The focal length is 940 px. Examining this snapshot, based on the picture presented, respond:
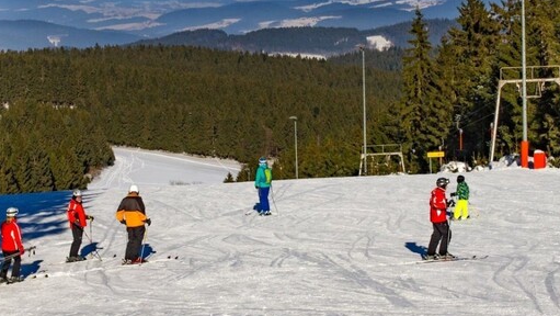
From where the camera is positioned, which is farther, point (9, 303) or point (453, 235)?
point (453, 235)

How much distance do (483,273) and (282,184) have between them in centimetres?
1766

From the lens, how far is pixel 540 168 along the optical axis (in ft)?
123

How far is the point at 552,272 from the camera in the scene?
56.2ft

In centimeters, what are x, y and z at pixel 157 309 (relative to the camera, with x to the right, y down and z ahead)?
(-205, 254, 1574)

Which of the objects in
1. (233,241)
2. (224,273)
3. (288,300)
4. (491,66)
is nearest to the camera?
(288,300)

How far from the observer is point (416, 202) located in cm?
2827

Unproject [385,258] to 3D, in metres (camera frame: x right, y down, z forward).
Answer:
(2.21, 2.11, 19.62)

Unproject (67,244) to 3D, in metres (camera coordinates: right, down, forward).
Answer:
(-5.17, 2.10, 23.08)

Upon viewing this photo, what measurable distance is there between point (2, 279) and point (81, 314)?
364 cm

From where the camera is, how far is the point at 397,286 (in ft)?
54.4

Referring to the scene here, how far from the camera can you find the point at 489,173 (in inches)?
1387

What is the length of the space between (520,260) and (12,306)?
31.7 ft

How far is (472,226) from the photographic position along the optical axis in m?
23.2

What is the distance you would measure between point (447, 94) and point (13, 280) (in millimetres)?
56992

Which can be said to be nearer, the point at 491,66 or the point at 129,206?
the point at 129,206

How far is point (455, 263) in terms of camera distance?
1831 cm

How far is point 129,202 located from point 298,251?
13.3ft

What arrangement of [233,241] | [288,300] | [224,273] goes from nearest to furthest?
1. [288,300]
2. [224,273]
3. [233,241]

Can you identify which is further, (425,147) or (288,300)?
(425,147)

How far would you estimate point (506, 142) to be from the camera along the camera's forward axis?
64295mm

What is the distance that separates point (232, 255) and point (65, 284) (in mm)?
4042

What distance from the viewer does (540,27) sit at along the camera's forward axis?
6358 centimetres
